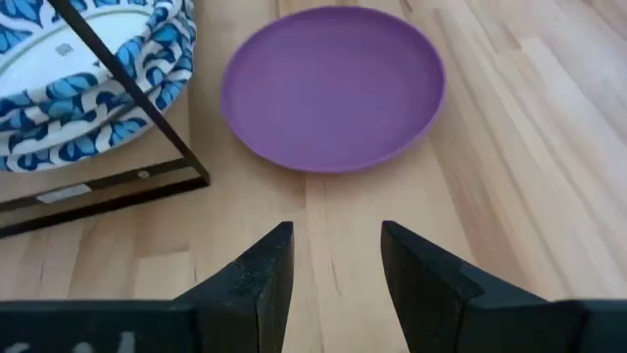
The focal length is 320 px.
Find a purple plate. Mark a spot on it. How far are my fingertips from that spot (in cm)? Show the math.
Where the fingertips would meet: at (341, 231), depth ~ 10.9 cm
Purple plate: at (334, 81), depth ~ 30.7 cm
Forward = object depth - fingertip depth = 30.7 - 10.9 = 19.8 cm
Right of the fingertips ~ 1.2 cm
Down from the fingertips ~ -11.1 cm
Straight-line distance = sqrt(forward**2 + right**2 + down**2) = sqrt(19.8**2 + 1.2**2 + (-11.1)**2) = 22.7 cm
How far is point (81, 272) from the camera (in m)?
0.244
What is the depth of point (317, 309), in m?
0.215
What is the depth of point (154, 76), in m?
0.190
